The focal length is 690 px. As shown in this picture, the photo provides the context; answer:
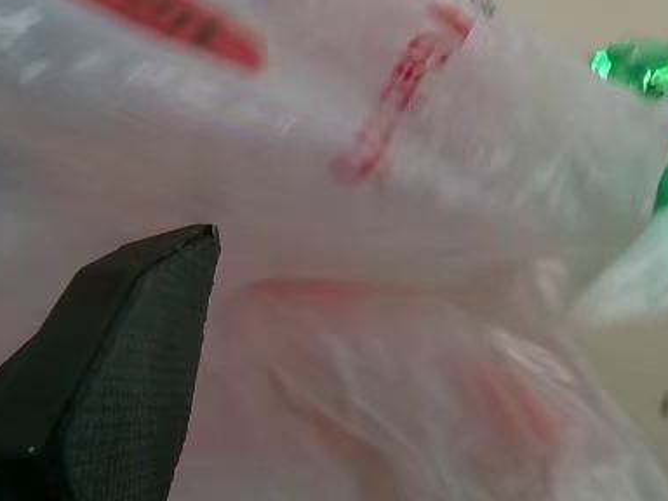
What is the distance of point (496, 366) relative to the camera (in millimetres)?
171

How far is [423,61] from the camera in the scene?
11.7 cm

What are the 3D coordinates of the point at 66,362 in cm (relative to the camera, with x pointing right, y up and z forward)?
(-2.4, -1.0, 6.5)

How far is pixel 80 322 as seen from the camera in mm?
70

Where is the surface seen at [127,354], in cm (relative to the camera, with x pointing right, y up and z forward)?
(-2.0, -1.0, 7.0)

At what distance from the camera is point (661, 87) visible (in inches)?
8.41

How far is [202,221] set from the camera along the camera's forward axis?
0.114 m

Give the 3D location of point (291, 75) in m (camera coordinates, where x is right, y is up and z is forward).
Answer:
(-0.007, 0.028, 0.110)

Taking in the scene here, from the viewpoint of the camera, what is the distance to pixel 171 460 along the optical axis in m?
0.083

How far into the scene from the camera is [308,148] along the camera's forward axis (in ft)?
0.351

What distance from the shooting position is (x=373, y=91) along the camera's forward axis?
0.371ft

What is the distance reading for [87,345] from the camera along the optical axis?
6.7cm
